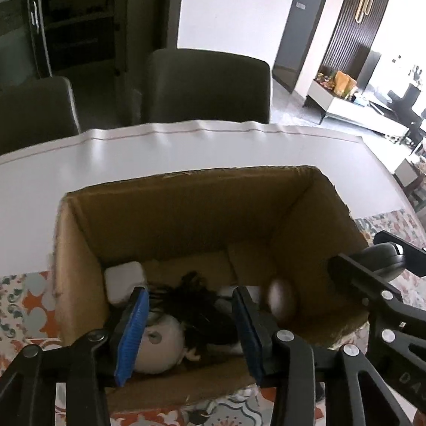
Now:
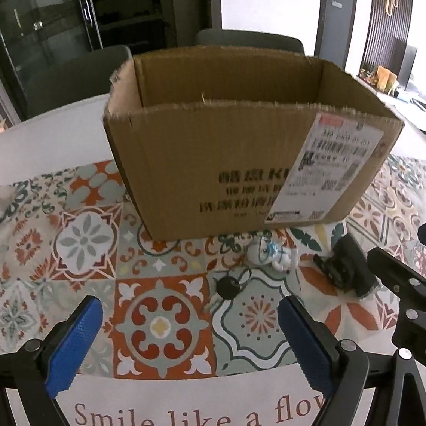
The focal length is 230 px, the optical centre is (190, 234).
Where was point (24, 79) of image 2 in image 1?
out of view
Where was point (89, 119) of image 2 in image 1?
[26, 189]
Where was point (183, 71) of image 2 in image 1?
[136, 208]
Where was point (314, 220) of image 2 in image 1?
hidden
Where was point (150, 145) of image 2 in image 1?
[130, 403]
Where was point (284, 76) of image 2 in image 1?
[266, 194]
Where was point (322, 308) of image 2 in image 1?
hidden
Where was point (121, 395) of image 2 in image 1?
out of view
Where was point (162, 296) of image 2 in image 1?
out of view
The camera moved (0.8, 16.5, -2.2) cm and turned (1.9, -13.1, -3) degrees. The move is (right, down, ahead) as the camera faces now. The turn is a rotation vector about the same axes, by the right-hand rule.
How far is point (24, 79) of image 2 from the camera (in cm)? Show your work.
Same point in image 1: out of view, so can't triangulate
Depth ≈ 101.1 cm
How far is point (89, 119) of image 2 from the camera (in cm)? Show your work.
Same point in image 1: (26, 189)
Lens distortion: too large to triangulate
Depth ≈ 41.5 cm
